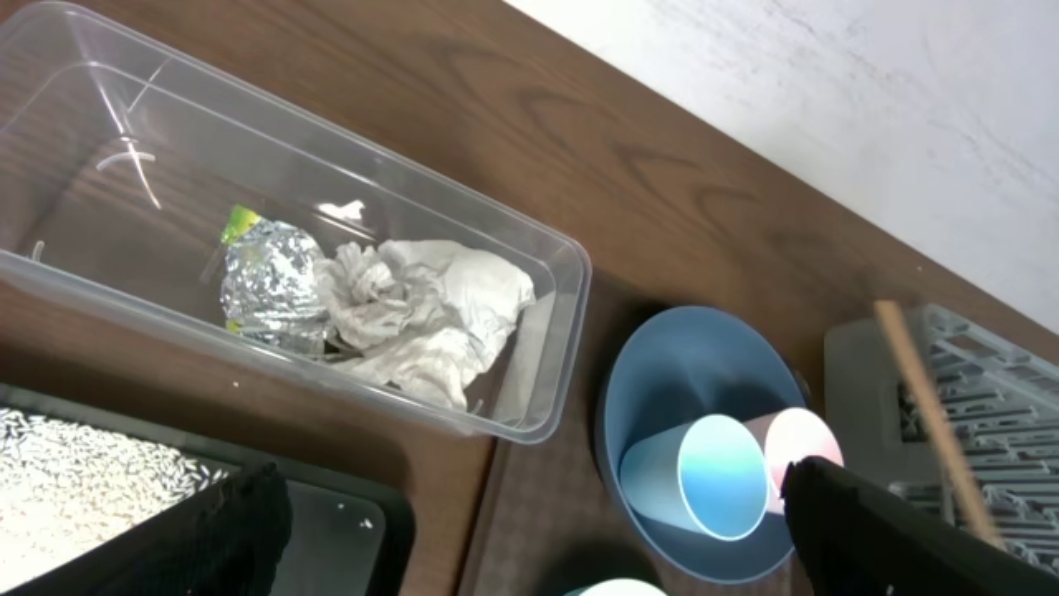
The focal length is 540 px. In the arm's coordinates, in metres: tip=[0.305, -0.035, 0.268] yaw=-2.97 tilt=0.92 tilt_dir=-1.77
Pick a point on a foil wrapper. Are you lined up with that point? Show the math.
Foil wrapper: pixel (273, 307)
Where the gripper would land, going straight down: (335, 500)
Offset right in the picture ≈ -0.053 m
Offset up in the picture ≈ 0.109 m
Picture right, in the arm's axes = (cos(yaw), sin(yaw)) = (cos(-2.97), sin(-2.97)) = (-0.985, -0.171)
Picture up, in the arm's axes = (-sin(yaw), cos(yaw)) = (0.171, -0.985)
Move = offset right × picture right + offset up × picture up = -0.053 × (-0.985, -0.171) + 0.109 × (0.171, -0.985) = (0.071, -0.098) m
Goal = tip + move = (0.305, -0.035) + (0.071, -0.098) = (0.376, -0.133) m
Distance to move = √(0.071² + (-0.098)²) = 0.121 m
Lined up (within 0.02 m)? 0.121 ≥ 0.02, so no
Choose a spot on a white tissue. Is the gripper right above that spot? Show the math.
White tissue: pixel (424, 298)
Where the gripper would land, going straight down: (335, 500)
Offset right in the picture ≈ 0.035 m
Offset up in the picture ≈ 0.125 m
Picture right, in the arm's axes = (cos(yaw), sin(yaw)) = (cos(-2.97), sin(-2.97)) = (-0.985, -0.171)
Picture up, in the arm's axes = (-sin(yaw), cos(yaw)) = (0.171, -0.985)
Move = offset right × picture right + offset up × picture up = 0.035 × (-0.985, -0.171) + 0.125 × (0.171, -0.985) = (-0.013, -0.129) m
Goal = tip + move = (0.305, -0.035) + (-0.013, -0.129) = (0.292, -0.164) m
Distance to move = √((-0.013)² + (-0.129)²) = 0.130 m
Lined up (within 0.02 m)? 0.130 ≥ 0.02, so no
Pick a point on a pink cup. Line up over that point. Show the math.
Pink cup: pixel (791, 432)
Where the gripper would land, going straight down: (335, 500)
Offset right in the picture ≈ 0.296 m
Offset up in the picture ≈ 0.049 m
Picture right, in the arm's axes = (cos(yaw), sin(yaw)) = (cos(-2.97), sin(-2.97)) = (-0.985, -0.171)
Picture up, in the arm's axes = (-sin(yaw), cos(yaw)) = (0.171, -0.985)
Move = offset right × picture right + offset up × picture up = 0.296 × (-0.985, -0.171) + 0.049 × (0.171, -0.985) = (-0.283, -0.099) m
Goal = tip + move = (0.305, -0.035) + (-0.283, -0.099) = (0.022, -0.134) m
Distance to move = √((-0.283)² + (-0.099)²) = 0.300 m
Lined up before moving (within 0.02 m)? 0.300 ≥ 0.02, so no
